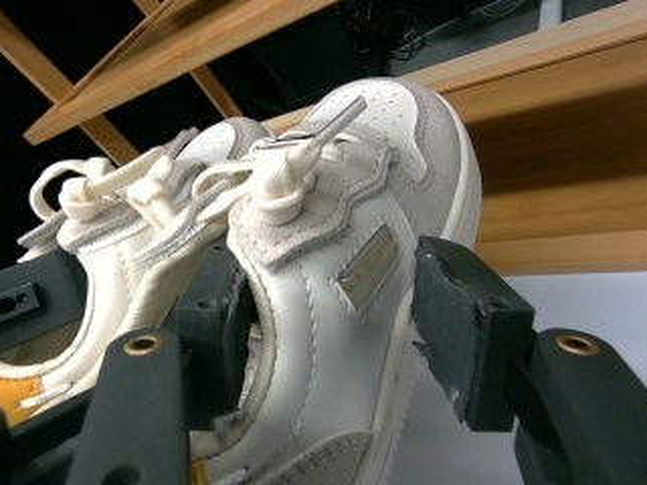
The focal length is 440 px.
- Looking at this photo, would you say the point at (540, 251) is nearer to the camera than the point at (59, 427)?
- no
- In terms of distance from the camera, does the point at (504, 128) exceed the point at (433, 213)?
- yes
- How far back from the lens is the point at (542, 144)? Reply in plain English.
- The point at (542, 144) has a depth from the camera of 31.5 centimetres.
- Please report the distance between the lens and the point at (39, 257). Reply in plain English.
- The estimated depth of the point at (39, 257) from the camera is 13.0 centimetres.
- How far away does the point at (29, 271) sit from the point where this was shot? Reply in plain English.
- The point at (29, 271) lies at roughly 12.9 centimetres from the camera.
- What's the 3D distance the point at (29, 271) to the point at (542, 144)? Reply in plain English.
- The estimated distance from the point at (542, 144) to the point at (29, 271) is 31.5 centimetres.
